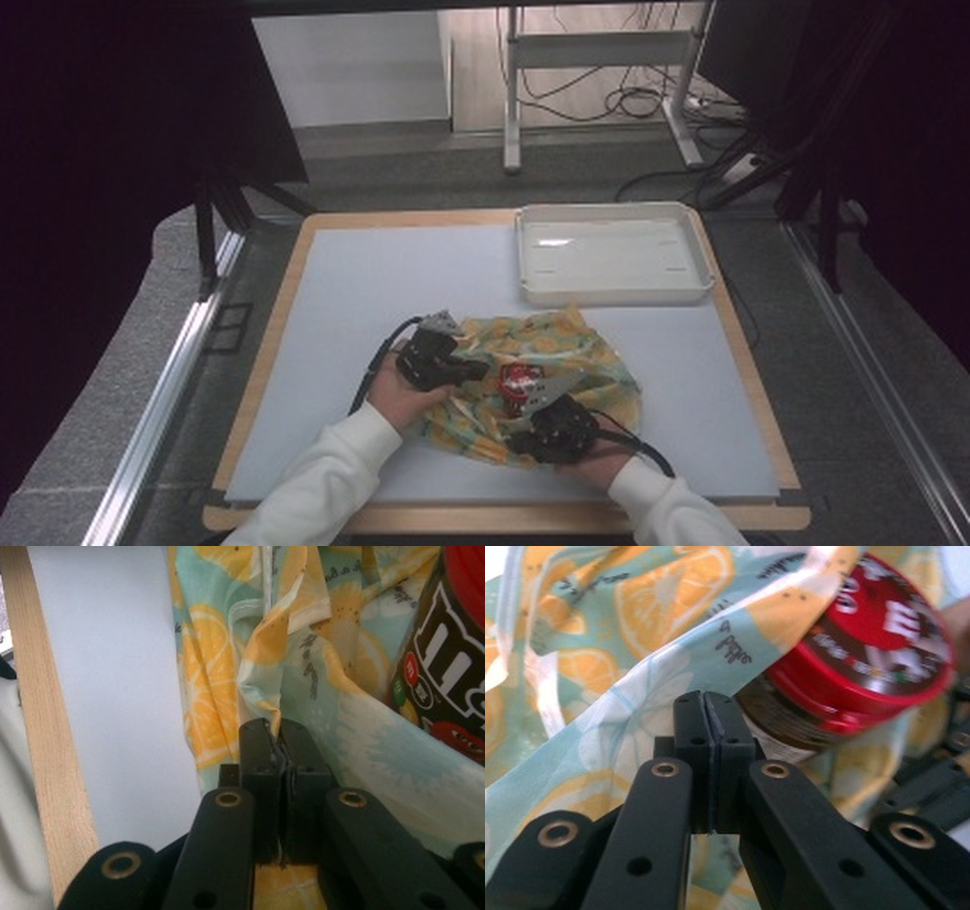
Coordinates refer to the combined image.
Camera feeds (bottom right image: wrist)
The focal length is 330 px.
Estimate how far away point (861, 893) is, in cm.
4.6
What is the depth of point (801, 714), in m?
0.103
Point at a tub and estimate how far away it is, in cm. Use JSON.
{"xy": [859, 660], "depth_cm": 9.2}
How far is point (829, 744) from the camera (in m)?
0.114
